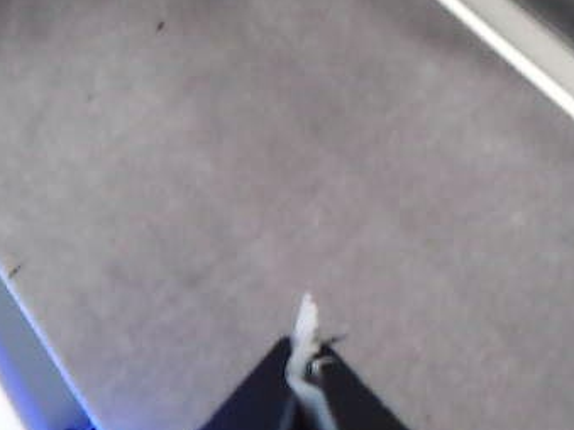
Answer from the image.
how far is it the point at <226, 95> to the point at <48, 268>
(Unit: millimeters)

134

camera to the point at <226, 95> distance pls
(Unit: millimeters)

420

From the camera, how far is the point at <364, 278>? (Unit: millimeters)

370

Determine the additional camera distance of the point at <158, 185> over the point at <468, 388>. (Unit: millimeters)

71

